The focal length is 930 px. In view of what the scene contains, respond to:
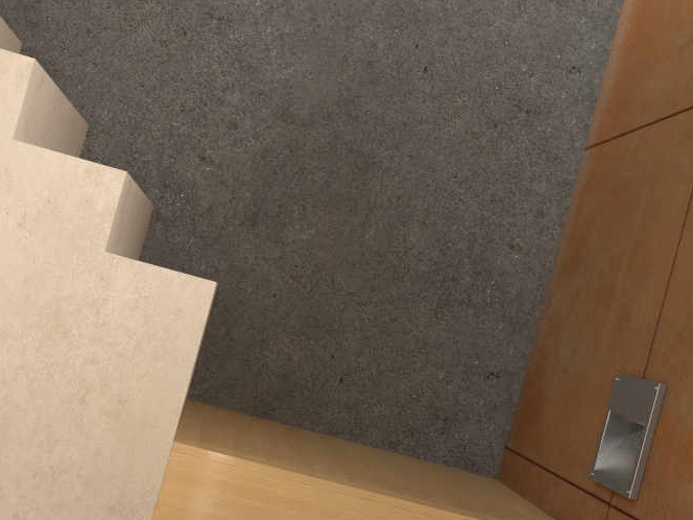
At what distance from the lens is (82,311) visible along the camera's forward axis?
77.9 inches

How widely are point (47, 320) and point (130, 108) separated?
3.33 ft

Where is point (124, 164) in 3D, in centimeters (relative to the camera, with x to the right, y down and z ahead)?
(-67, -29, 279)

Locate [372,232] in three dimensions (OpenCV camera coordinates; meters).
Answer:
(0.08, -0.09, 2.88)

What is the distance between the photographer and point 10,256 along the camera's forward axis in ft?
6.43

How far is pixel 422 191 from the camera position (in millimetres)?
2905

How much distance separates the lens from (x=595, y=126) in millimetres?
2938

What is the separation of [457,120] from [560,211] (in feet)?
1.43

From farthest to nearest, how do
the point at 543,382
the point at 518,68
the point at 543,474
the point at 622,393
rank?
the point at 518,68
the point at 543,382
the point at 543,474
the point at 622,393

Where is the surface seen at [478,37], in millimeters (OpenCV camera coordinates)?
(412, -696, 2944)

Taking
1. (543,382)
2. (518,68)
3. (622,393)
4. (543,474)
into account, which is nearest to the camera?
(622,393)

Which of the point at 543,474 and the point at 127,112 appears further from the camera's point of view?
the point at 127,112

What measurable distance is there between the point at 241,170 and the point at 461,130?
70 centimetres

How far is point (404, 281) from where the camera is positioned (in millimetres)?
2889

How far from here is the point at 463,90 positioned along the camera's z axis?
9.62ft

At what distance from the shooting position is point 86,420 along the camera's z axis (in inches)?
77.6

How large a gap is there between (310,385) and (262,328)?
231 mm

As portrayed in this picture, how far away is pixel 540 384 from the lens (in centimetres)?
277

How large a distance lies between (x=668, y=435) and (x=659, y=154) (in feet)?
2.61

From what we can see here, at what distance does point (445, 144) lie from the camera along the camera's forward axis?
9.58ft

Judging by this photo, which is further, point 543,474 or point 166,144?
point 166,144

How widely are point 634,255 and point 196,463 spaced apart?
4.00 feet
